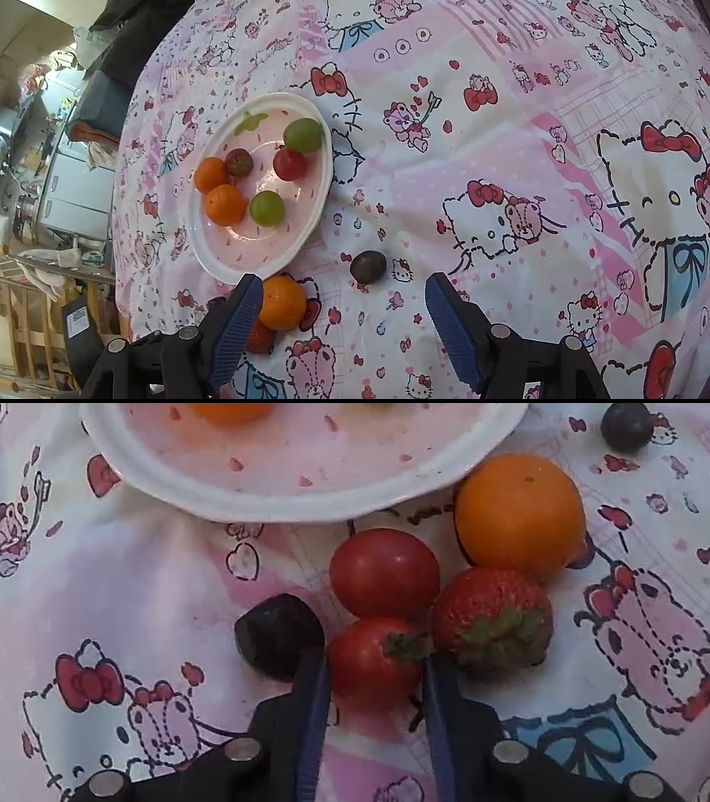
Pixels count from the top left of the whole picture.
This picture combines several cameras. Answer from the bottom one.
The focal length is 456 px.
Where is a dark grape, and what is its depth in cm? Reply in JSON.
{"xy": [280, 637], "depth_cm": 12.6}
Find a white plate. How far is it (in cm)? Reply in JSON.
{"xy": [298, 497], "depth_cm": 14.4}
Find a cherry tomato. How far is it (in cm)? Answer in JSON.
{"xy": [371, 659], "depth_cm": 11.4}
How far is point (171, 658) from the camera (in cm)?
13.6
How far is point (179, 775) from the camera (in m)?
0.072
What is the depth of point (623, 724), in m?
0.117
